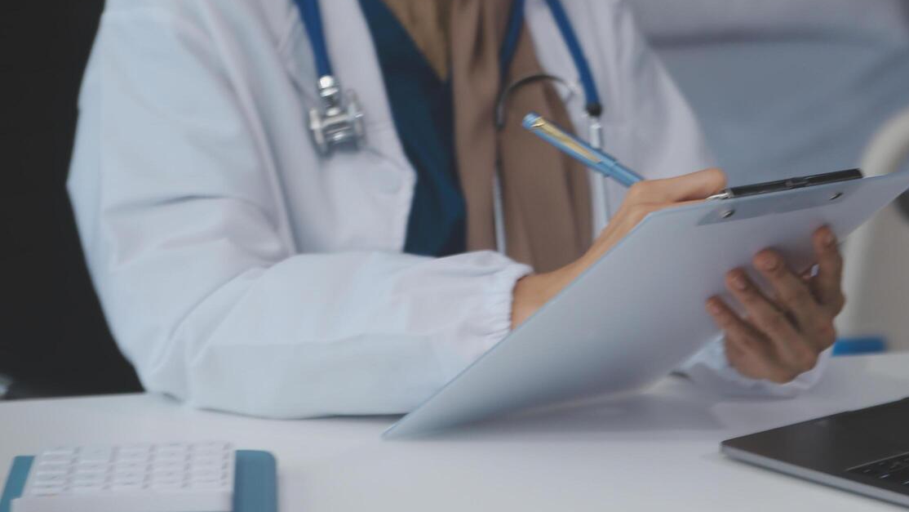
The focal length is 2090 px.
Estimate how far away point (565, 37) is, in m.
2.01
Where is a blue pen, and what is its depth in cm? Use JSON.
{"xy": [580, 149], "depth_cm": 160.0}
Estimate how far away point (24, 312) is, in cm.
206.3
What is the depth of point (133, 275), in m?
1.58
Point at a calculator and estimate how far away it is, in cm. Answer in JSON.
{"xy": [128, 483], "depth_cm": 123.1}
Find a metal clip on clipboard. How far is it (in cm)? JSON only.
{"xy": [789, 184], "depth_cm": 135.1}
